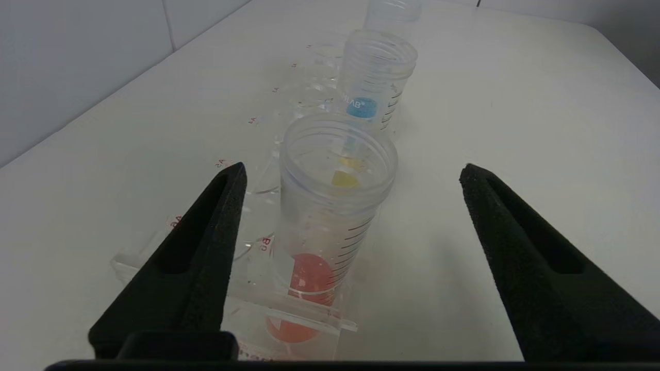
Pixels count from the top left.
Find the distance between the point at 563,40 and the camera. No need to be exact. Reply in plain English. Relative to the camera, the point at 563,40 sits at a depth of 55 cm.
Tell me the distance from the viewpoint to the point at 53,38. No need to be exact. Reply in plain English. The camera sees the point at 53,38 at a depth of 26 cm.
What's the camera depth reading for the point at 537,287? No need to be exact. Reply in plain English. The scene depth at the point at 537,287 is 8 cm.
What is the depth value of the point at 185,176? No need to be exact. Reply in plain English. From the look of it, the point at 185,176 is 25 cm from the camera.
